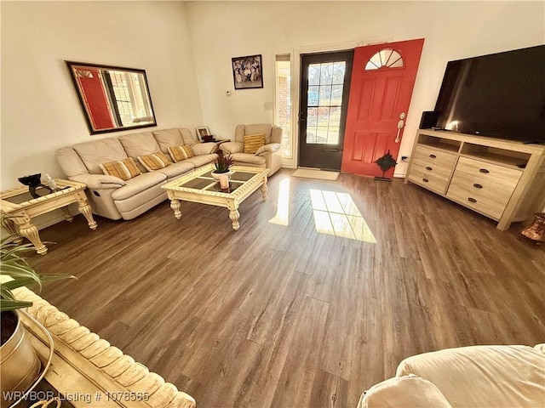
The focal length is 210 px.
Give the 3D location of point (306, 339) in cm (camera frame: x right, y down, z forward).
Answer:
(20, 81, 127)

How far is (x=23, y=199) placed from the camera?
2.18 metres

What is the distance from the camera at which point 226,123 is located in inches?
180

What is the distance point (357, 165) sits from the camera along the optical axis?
3842 millimetres

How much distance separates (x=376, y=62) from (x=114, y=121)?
3972 mm

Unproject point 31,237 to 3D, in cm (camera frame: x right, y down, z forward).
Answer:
(-222, 31, 196)

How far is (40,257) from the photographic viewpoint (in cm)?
200

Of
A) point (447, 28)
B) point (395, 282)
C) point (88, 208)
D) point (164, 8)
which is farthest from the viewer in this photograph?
point (164, 8)

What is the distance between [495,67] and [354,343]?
10.2 feet

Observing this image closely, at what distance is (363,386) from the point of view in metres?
1.05

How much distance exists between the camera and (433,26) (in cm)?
290

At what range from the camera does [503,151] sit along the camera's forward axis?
255 centimetres

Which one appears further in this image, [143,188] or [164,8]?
[164,8]

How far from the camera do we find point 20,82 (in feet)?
7.22

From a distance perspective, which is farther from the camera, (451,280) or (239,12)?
(239,12)

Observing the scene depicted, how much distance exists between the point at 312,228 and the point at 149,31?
3.99 m

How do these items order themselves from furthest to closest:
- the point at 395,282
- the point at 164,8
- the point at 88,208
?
the point at 164,8, the point at 88,208, the point at 395,282

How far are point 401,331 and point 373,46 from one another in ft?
12.0

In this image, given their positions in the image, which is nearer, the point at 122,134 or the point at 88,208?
the point at 88,208

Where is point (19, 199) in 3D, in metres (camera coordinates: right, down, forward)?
(-2.57, -0.05, 2.15)

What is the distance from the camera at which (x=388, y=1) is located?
2957mm

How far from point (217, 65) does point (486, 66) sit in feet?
13.4

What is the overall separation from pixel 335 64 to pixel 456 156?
2329 mm
